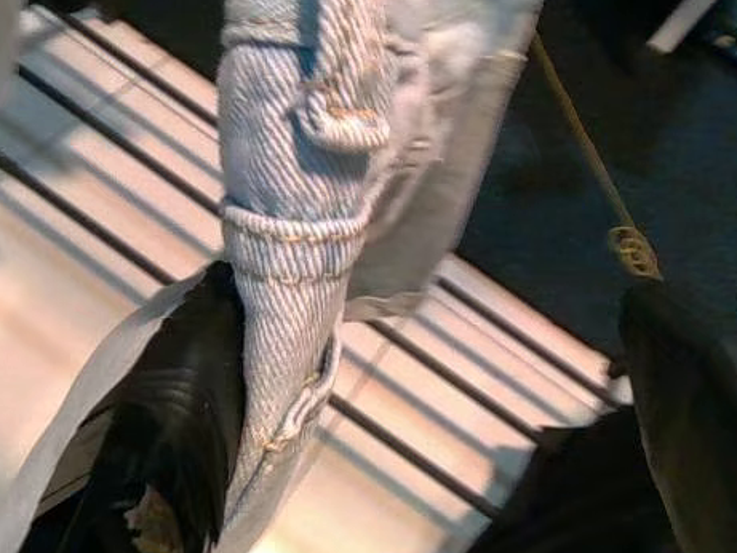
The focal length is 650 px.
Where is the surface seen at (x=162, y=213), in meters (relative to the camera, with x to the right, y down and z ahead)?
(-0.283, -0.087, 0.881)

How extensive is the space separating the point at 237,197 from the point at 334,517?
76.1 cm

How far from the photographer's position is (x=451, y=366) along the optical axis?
3.014ft

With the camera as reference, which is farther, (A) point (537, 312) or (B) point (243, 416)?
(A) point (537, 312)

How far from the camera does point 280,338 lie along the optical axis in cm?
8.3

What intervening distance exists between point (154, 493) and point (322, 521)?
76.4 centimetres

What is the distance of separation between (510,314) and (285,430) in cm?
93.8

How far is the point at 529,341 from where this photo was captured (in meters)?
0.96

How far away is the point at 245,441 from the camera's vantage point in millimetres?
85

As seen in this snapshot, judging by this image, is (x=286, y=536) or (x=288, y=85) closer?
(x=288, y=85)

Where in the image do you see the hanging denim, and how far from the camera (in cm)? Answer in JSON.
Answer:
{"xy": [328, 91], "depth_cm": 7.8}

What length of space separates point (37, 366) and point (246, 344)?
784mm

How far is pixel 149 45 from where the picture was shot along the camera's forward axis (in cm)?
101.0

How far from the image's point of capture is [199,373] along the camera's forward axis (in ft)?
0.24

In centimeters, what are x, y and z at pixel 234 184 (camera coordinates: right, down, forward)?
(-1.7, -1.2, 8.3)

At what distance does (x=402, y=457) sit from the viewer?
0.80 metres

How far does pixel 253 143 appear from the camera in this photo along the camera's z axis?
0.262 feet

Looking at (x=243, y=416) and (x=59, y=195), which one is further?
(x=59, y=195)
